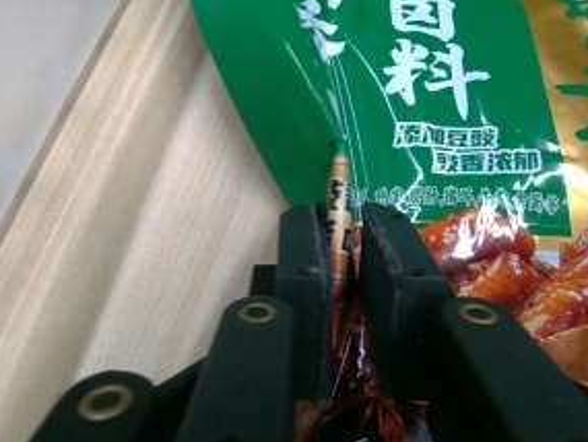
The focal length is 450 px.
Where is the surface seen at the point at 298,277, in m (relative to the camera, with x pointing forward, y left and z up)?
(0.072, -0.001, -0.009)

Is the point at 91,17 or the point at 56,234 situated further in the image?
the point at 91,17

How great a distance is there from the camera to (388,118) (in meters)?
0.106

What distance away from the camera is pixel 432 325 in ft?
0.230

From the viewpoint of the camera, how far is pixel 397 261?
7.4 centimetres

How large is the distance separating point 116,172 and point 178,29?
5.0 cm

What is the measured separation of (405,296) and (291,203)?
45mm

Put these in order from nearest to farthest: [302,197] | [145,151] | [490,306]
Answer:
[490,306] → [302,197] → [145,151]

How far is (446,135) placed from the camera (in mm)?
103

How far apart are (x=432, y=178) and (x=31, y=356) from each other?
3.99 inches

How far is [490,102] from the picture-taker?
0.352ft

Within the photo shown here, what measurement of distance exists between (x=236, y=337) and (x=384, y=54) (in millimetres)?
84

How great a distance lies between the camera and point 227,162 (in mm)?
123

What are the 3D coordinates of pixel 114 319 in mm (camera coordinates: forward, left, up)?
(109, 43, -24)

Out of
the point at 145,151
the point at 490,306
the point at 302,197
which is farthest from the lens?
the point at 145,151

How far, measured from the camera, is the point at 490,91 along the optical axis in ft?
0.355

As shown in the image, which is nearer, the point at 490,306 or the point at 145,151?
the point at 490,306

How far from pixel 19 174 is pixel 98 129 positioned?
0.076ft

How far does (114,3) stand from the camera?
0.137 m

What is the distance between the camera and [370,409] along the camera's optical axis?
0.078m

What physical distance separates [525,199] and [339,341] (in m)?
0.052

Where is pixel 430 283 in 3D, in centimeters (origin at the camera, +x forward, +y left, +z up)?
(7.1, -2.2, -1.0)

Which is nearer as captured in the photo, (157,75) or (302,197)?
(302,197)
